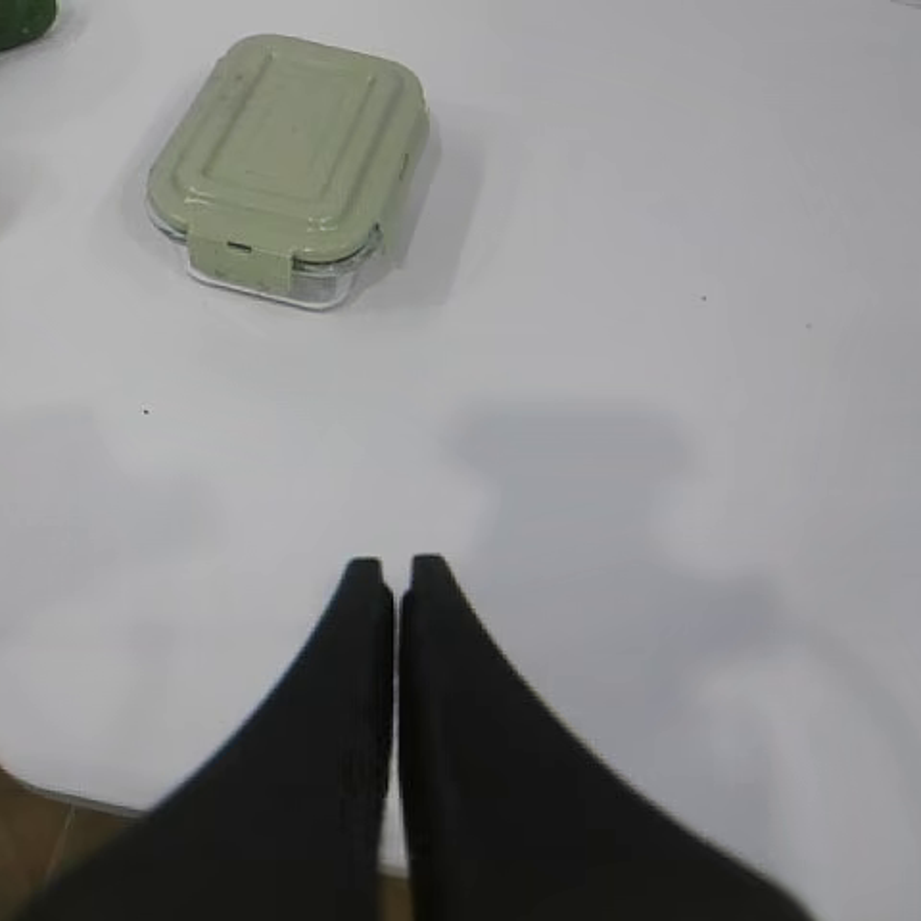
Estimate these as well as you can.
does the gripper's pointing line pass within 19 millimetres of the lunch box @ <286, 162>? No.
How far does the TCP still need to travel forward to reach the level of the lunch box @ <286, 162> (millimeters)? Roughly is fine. 330
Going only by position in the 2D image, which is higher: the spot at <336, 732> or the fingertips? The fingertips.
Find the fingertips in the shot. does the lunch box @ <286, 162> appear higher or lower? Higher.
